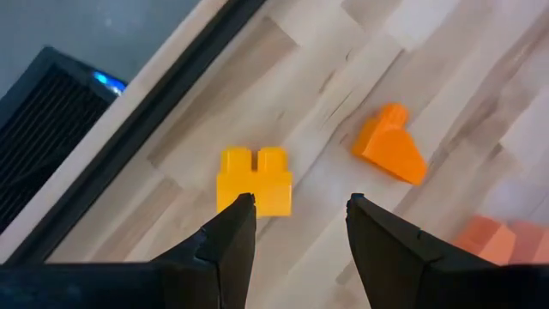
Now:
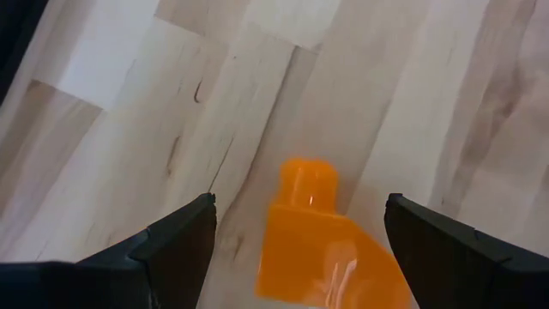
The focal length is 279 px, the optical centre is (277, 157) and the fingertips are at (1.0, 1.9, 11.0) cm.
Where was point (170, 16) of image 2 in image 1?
[347, 7]
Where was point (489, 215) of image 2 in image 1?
[460, 163]
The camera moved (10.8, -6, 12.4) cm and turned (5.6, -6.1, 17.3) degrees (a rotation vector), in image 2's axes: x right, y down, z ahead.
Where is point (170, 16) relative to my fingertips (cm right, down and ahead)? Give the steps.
Match in image 1: (347, 7)
Lens distortion: small
Corrected for the turn = (347, 7) rotated by (-5.6, 6.1, -17.3) degrees = (332, 19)
Disparity in x = 332 - 170 = 162 px
Pixels from centre = 332 - 277 = 55 px
Depth = (focal length × move right - pixels from centre × move ahead) / disparity = (279 × 10.8 - 55 × 12.4) / 162 = (3013.2 - 682) / 162 = 2331.2 / 162 = 14.4 cm
Right of the camera = (x - centre x) × depth / focal length = (170 - 277) × 14.4 / 279 = -5.5 cm
Down from the camera = (y - centre y) × depth / focal length = (16 - 157) × 14.4 / 279 = -7.3 cm
From the fingertips = (right, down, depth) - fingertips = (-5.5, -7.3, 14.4) - (1.0, 1.9, 11.0) = (-6.5, -9.2, 3.4) cm
Between the fingers? no
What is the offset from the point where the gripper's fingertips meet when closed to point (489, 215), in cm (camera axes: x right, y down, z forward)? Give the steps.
Match in image 1: (460, 163)
Lens distortion: small
Corrected for the turn = (460, 163) rotated by (-5.6, 6.1, -17.3) degrees = (502, 128)
Disparity in y = 128 - 215 = -87 px
Pixels from centre = 128 - 157 = -29 px
Depth = (focal length × move down - pixels from centre × move ahead) / disparity = (279 × (-6) - (-29) × 12.4) / (-87) = (-1674 - (-359.6)) / (-87) = -1314.4 / (-87) = 15.1 cm
Right of the camera ≈ 11.7 cm
Down from the camera ≈ 3.2 cm
From the fingertips = (right, down, depth) - fingertips = (11.7, 3.2, 15.1) - (1.0, 1.9, 11.0) = (10.7, 1.3, 4.1) cm
Between the fingers? no
